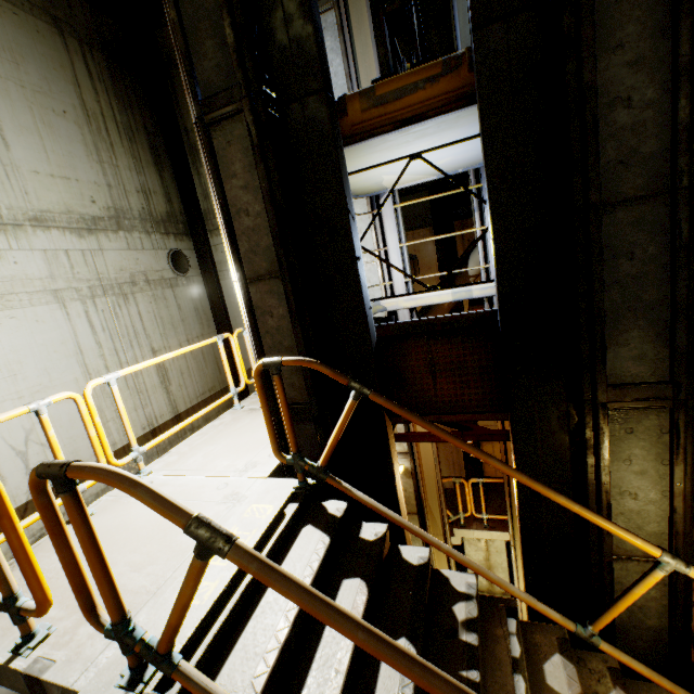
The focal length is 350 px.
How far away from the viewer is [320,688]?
7.12 ft

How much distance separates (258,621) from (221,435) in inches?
121

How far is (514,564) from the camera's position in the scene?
765 centimetres

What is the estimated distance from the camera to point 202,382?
10844 mm

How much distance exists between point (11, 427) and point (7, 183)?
4.65 metres

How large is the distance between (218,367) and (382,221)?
7.59 metres

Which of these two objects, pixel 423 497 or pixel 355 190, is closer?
pixel 355 190

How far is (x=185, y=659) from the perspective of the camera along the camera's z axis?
6.83 feet

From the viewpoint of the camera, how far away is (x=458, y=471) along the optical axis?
1055 centimetres

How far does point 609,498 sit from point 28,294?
9.61m

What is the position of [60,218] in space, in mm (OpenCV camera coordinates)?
(-6202, -2779, 7504)

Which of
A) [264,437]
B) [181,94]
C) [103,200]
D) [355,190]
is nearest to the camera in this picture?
[264,437]

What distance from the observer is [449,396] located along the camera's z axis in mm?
3877

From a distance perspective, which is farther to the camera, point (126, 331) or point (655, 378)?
point (126, 331)

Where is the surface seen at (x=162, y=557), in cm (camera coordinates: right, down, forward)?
(-153, 175, 287)

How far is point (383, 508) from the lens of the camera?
324cm

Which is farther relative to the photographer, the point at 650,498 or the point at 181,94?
the point at 181,94

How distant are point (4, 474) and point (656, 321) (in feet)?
31.1

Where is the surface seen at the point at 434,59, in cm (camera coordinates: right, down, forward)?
(86, -282, 340)

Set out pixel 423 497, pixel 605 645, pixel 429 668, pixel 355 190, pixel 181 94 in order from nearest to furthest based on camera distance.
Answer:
pixel 429 668 < pixel 605 645 < pixel 355 190 < pixel 423 497 < pixel 181 94

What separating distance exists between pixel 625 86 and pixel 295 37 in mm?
2651

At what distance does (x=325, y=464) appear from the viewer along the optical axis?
3.30 metres

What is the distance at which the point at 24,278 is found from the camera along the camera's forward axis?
678 cm
